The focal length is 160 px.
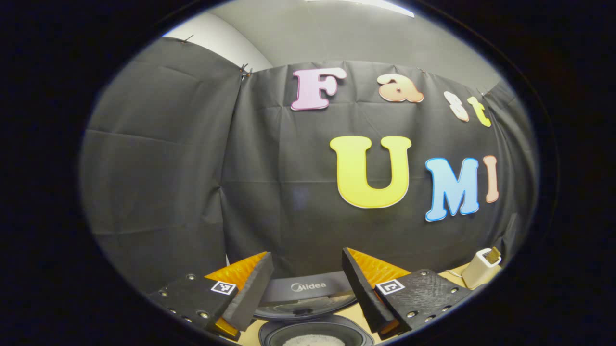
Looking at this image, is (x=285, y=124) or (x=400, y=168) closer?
(x=400, y=168)

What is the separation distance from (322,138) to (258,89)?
0.549 m

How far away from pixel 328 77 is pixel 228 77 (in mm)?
607

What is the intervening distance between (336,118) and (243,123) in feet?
1.546

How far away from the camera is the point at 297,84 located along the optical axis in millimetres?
703

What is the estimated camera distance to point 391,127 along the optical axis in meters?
0.578

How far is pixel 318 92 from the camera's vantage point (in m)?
0.668

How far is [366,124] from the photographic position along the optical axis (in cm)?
60.6

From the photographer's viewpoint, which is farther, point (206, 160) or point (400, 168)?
point (206, 160)

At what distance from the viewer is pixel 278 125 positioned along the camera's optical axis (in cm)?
68.4

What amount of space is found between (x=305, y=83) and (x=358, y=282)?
0.894 meters

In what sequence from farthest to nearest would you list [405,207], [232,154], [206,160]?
[232,154]
[206,160]
[405,207]

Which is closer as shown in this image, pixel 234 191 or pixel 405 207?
pixel 405 207

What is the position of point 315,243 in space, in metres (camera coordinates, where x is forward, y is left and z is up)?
(0.590, -0.029, -0.331)

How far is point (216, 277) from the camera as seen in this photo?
0.079 metres

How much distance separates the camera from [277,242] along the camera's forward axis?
618 millimetres

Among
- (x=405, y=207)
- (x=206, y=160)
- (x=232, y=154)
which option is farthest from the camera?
(x=232, y=154)

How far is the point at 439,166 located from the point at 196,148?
1103mm

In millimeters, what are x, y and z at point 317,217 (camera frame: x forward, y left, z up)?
(596, -33, -196)

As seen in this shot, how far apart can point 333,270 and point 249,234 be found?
1.446ft

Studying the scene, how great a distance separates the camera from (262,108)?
717 mm

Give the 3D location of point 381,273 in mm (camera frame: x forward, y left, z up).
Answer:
(88, -57, -88)

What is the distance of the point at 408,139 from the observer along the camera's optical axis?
0.554 meters
